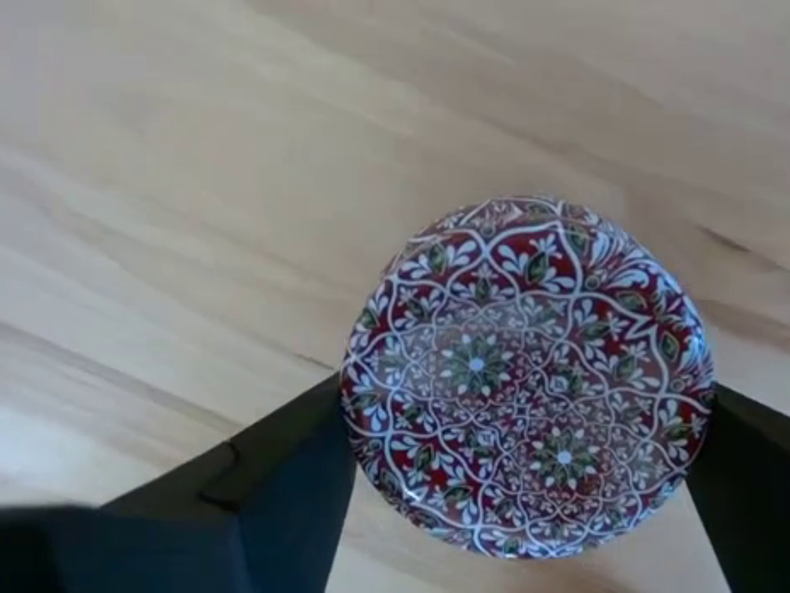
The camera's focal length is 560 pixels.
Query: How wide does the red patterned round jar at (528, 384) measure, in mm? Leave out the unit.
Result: 58
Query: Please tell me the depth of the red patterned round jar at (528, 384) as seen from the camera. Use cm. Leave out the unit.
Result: 9
